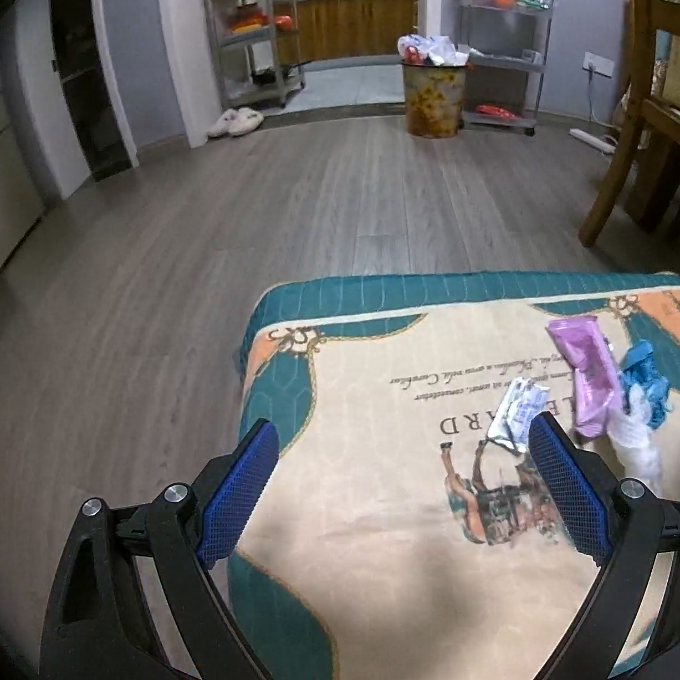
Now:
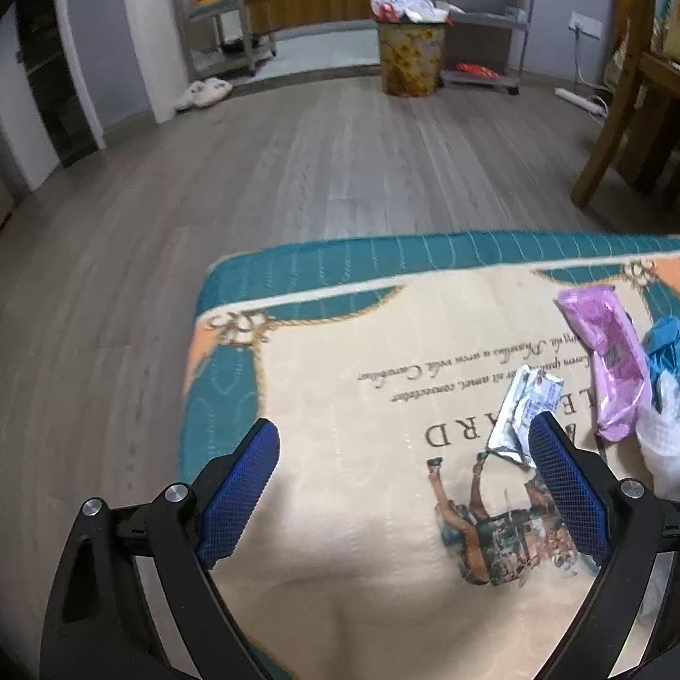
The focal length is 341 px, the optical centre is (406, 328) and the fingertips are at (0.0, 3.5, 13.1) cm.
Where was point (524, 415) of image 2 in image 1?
[516, 413]
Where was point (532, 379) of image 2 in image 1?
[523, 386]
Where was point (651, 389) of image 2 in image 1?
[622, 398]
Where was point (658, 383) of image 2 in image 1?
[629, 393]
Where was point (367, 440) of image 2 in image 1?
[395, 428]
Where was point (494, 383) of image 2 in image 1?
[494, 389]
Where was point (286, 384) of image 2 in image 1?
[333, 384]
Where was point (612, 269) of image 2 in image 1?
[597, 303]
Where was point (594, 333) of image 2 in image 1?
[577, 353]
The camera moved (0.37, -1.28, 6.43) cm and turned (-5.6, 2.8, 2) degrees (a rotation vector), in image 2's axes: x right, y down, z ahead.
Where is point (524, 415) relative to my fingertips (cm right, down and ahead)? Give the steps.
Match in image 1: (516, 413)
Lens distortion: small
Without the rotation = (516, 413) rotated by (5.6, -2.8, -2) degrees = (498, 374)
Disparity in y = 374 − 415 = -41 px
Pixels from centre = 374 − 328 = 46 px
Depth = (focal length × move down − pixels from centre × move ahead) ÷ disparity = (341 × (-1.28) − 46 × 6.43) ÷ (-41) = (-436.48 − 295.78) ÷ (-41) = -732.26 ÷ (-41) = 17.9 cm
Right of the camera ≈ 6.7 cm
Down from the camera ≈ 4.9 cm
Offset = (right, down, depth) − fingertips = (6.7, 4.9, 17.9) − (0.0, 3.5, 13.1) = (6.7, 1.4, 4.8) cm
Is that point where the fingertips would close? no
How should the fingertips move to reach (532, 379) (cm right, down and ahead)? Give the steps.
Match in image 1: (523, 386)
Lens distortion: small
Without the rotation = (523, 386) rotated by (5.6, -2.8, -2) degrees = (505, 348)
Disparity in y = 348 − 379 = -31 px
Pixels from centre = 348 − 328 = 20 px
Depth = (focal length × move down − pixels from centre × move ahead) ÷ disparity = (341 × (-1.28) − 20 × 6.43) ÷ (-31) = (-436.48 − 128.6) ÷ (-31) = -565.08 ÷ (-31) = 18.2 cm
Right of the camera ≈ 7.1 cm
Down from the camera ≈ 2.9 cm
Offset = (right, down, depth) − fingertips = (7.1, 2.9, 18.2) − (0.0, 3.5, 13.1) = (7.1, -0.6, 5.1) cm
Is that point where the fingertips would close? no
